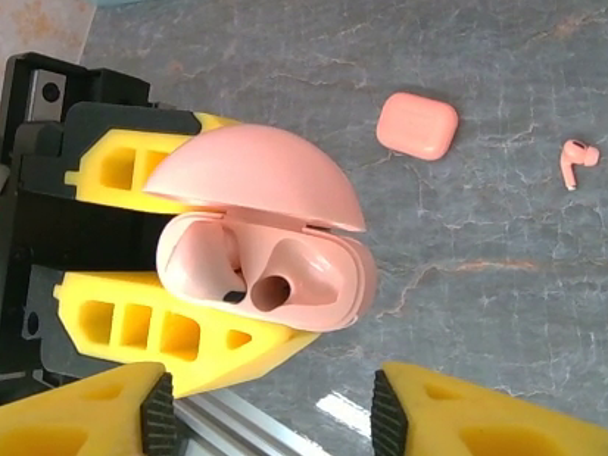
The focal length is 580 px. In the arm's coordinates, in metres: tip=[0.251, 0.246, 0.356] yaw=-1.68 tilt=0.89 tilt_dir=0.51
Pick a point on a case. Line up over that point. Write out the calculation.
Case: pixel (296, 280)
Spot straight below the gripper: (582, 325)
Error right in the picture ≈ -0.010 m
Error up in the picture ≈ 0.018 m
Picture right, in the arm's axes = (cos(yaw), sin(yaw)) = (cos(-1.68), sin(-1.68)) = (-0.109, -0.994)
Picture up, in the arm's axes = (-sin(yaw), cos(yaw)) = (0.994, -0.109)
Move = error right × picture right + error up × picture up = -0.010 × (-0.109, -0.994) + 0.018 × (0.994, -0.109) = (0.019, 0.008) m
New position = tip + move = (0.251, 0.246) + (0.019, 0.008) = (0.270, 0.254) m
Length of the move = √(0.019² + 0.008²) = 0.021 m
Lined up to begin with (within 0.02 m)? 0.021 ≥ 0.02, so no
